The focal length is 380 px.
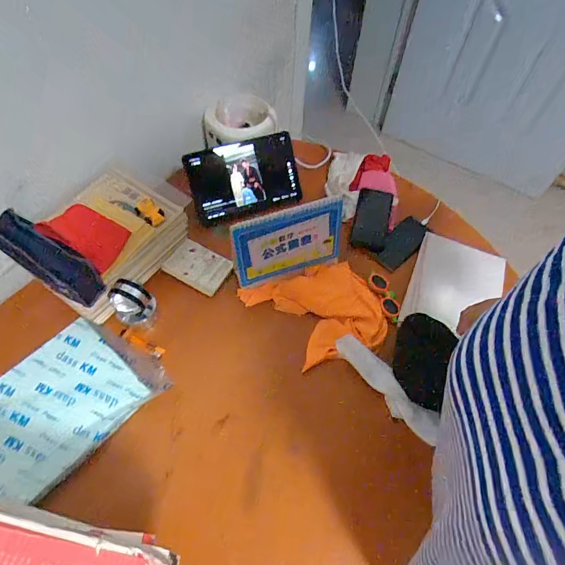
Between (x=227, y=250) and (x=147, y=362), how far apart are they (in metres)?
0.279

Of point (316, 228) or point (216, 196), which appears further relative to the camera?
point (216, 196)

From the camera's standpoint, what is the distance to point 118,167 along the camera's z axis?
748mm

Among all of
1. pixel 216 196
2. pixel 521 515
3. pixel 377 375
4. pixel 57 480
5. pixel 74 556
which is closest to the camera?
pixel 521 515

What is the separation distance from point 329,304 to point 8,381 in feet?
1.862

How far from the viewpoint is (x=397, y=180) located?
0.909 m

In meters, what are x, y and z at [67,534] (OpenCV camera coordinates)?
(-0.193, 0.226, 0.338)

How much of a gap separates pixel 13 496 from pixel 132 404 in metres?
0.188

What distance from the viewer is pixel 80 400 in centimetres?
61.4

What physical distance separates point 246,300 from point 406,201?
45.5cm

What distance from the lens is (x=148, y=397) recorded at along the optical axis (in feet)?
2.036

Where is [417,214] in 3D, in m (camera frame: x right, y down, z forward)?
(0.312, -0.158, 0.871)

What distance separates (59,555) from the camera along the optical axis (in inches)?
12.92

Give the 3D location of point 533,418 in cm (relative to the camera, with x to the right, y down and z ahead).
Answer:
(14.9, 8.1, 22.3)

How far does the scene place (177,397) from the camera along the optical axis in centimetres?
63.6

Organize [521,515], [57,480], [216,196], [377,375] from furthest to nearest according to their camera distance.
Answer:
[216,196]
[377,375]
[57,480]
[521,515]

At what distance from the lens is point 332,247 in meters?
0.743

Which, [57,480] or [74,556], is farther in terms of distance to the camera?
[57,480]

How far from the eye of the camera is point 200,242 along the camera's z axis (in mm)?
799

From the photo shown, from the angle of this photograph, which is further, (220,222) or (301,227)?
(220,222)

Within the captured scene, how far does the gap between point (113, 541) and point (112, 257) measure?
485 mm

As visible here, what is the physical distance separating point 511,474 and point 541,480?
19mm

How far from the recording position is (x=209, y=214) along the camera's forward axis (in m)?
0.816
